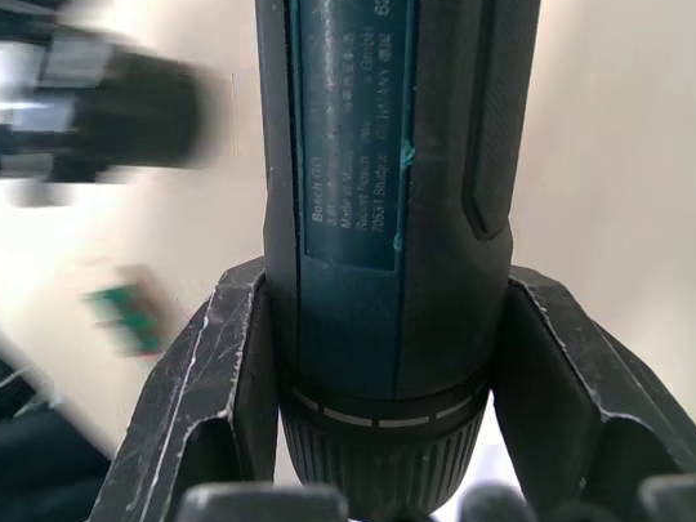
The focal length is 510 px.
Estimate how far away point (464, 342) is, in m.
0.07
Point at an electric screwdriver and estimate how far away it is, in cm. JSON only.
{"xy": [398, 12], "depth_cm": 5.4}
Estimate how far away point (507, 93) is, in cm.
6.0
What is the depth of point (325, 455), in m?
0.08
